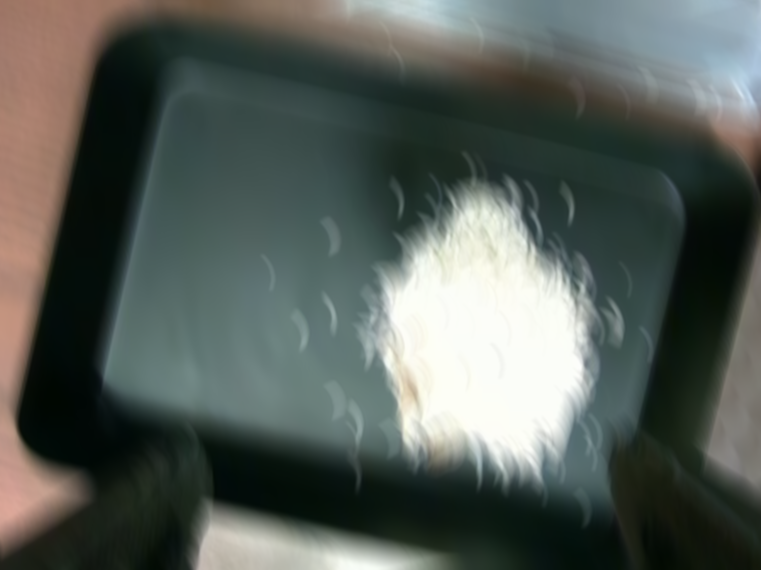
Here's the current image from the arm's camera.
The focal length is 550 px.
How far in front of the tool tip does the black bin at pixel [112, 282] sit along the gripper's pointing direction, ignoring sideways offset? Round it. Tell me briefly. About 15 centimeters along the axis.
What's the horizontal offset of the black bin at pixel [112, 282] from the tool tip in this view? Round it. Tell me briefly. Looks like 13 centimeters left.
